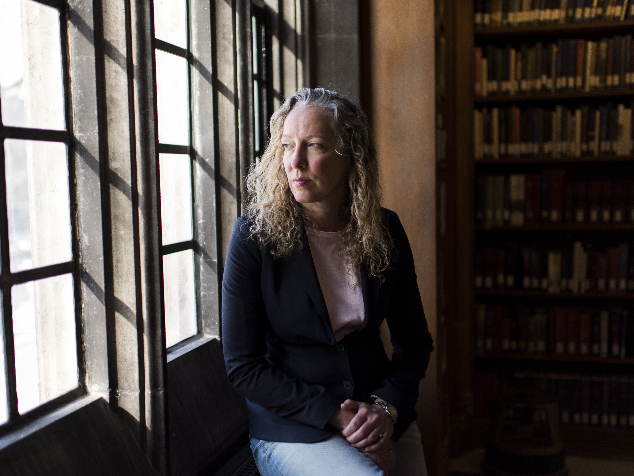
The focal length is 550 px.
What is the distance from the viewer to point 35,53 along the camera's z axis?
128cm

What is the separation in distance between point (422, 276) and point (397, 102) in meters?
0.76

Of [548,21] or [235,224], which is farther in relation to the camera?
[548,21]

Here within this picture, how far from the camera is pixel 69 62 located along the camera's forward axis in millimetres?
1329

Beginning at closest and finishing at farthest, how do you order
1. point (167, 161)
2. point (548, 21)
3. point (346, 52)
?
point (167, 161)
point (346, 52)
point (548, 21)

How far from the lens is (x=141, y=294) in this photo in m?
1.38

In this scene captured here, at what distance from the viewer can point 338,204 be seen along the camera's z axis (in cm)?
155

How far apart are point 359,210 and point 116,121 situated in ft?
2.15

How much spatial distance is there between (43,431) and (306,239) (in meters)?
0.74

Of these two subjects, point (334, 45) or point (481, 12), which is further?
point (481, 12)

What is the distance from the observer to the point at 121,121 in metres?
1.34

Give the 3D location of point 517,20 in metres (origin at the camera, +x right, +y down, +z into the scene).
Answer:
(1.22, -1.32, 3.35)

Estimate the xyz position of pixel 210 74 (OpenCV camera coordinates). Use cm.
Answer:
(-34, -53, 178)

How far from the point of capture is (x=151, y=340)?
1394 millimetres

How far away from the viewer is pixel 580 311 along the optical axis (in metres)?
3.39

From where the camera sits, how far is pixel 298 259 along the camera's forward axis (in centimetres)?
141

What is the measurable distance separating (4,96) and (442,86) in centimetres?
213

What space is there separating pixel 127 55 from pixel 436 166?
140 cm

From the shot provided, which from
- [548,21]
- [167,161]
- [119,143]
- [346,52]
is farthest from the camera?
[548,21]

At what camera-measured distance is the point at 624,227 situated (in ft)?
10.7

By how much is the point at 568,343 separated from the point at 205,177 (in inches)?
104

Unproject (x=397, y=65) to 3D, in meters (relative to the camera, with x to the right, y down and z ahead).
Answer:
(0.34, -0.74, 2.36)

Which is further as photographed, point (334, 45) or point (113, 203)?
point (334, 45)
